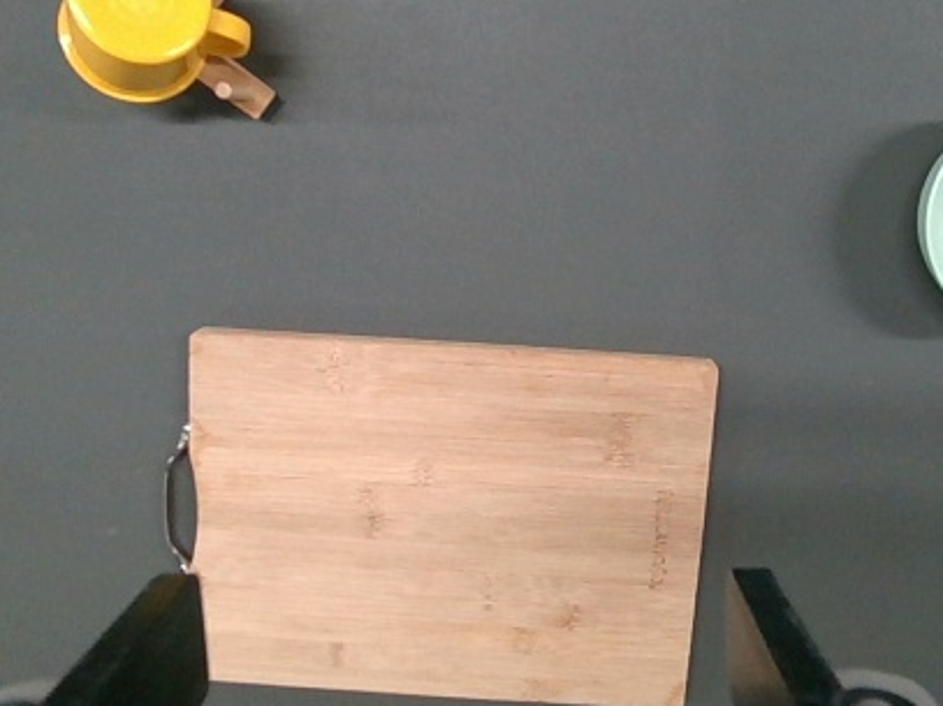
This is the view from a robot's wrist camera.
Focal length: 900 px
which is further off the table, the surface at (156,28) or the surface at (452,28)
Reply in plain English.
Of the surface at (156,28) and the surface at (452,28), the surface at (156,28) is higher.
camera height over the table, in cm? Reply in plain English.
The camera is 55.9 cm above the table.
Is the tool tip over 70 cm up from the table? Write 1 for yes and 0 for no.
0
